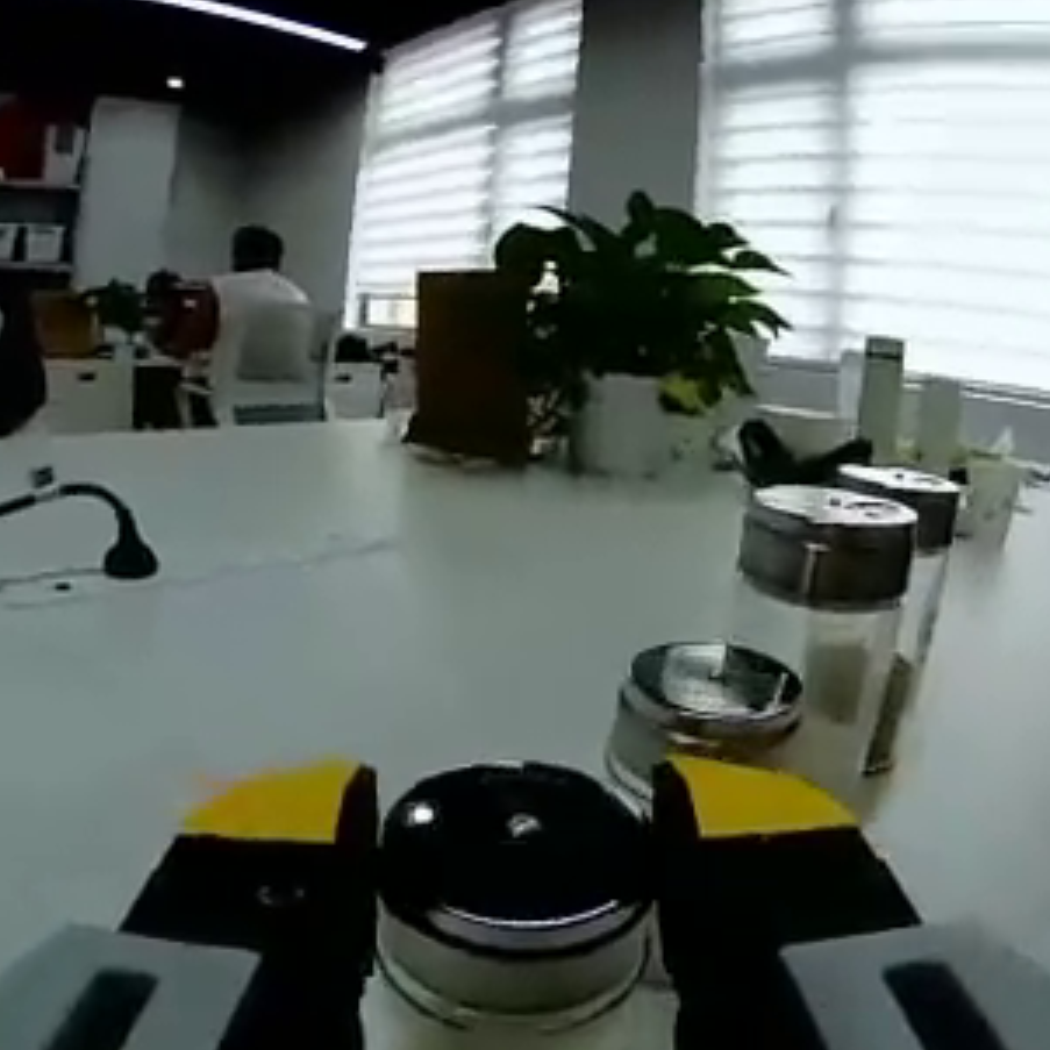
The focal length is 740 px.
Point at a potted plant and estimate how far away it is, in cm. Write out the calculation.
Position in the image: (643, 305)
Endpoints: (523, 360), (764, 303)
Size in the image = sqrt((764 - 523)^2 + (360 - 303)^2) = 248 px
True size ≈ 31.5 cm
Distance from the camera = focal length * true size / size in the image = 740 * 31.5 / 248 = 94.0 cm
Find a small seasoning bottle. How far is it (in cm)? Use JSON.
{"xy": [929, 497], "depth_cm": 24.0}
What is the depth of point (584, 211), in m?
2.956
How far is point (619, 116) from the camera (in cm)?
280.1
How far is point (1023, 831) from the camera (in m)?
0.201
